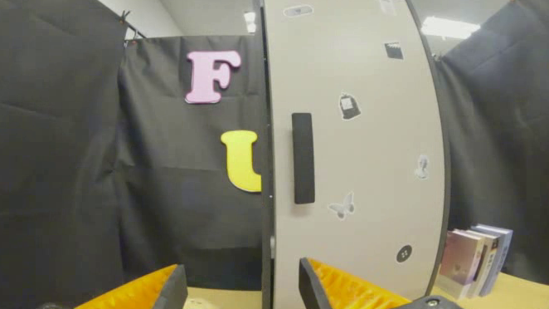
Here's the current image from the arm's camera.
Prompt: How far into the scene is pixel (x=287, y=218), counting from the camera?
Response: about 526 mm

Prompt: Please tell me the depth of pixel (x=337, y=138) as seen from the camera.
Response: about 540 mm

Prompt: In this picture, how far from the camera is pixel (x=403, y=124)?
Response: about 532 mm

